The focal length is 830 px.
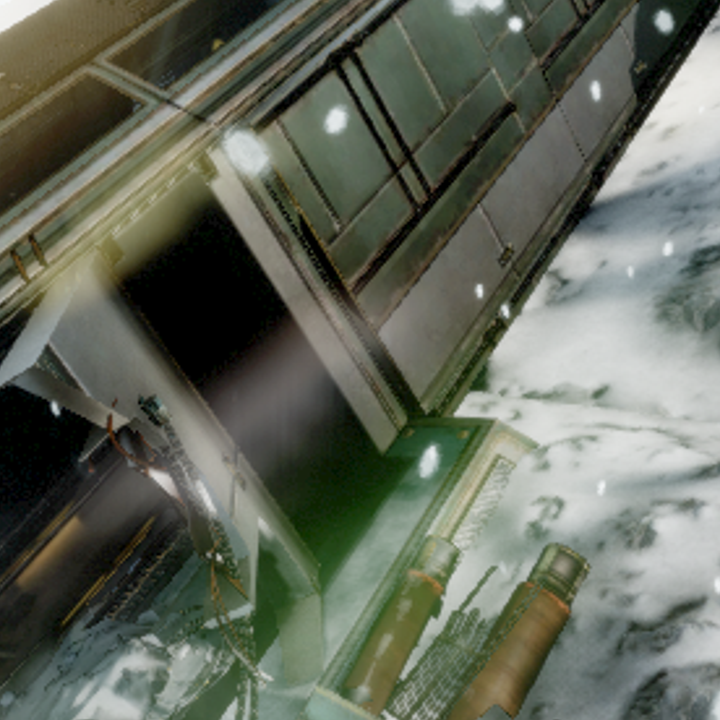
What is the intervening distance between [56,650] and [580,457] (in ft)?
15.8

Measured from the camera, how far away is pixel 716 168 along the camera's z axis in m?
8.28

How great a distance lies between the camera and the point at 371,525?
608 centimetres

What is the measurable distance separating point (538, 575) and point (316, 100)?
353cm

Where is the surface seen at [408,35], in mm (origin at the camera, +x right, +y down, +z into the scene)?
(351, -2706, 6955)

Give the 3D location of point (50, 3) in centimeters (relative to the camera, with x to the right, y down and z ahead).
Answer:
(-305, -353, 759)

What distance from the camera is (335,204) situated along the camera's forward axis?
6.21 metres

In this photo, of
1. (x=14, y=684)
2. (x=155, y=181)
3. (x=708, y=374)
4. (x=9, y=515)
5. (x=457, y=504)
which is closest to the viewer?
(x=155, y=181)

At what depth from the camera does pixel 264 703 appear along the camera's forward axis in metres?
5.19

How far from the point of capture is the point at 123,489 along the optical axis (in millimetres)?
9298

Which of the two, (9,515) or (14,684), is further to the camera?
(9,515)

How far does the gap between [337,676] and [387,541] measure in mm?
1033

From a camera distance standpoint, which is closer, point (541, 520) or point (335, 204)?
point (541, 520)

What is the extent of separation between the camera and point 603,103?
30.4ft

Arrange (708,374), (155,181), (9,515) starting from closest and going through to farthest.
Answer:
(155,181) < (708,374) < (9,515)

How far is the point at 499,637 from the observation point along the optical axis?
4.76 m

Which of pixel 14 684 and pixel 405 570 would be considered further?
pixel 14 684

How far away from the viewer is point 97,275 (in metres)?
4.58

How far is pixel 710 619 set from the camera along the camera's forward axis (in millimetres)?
4334

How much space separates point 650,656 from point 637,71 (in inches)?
288

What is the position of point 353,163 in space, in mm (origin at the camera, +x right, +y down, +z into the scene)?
(-92, -1515, 6381)

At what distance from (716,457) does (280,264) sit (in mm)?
2949

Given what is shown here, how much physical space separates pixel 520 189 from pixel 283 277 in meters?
2.99
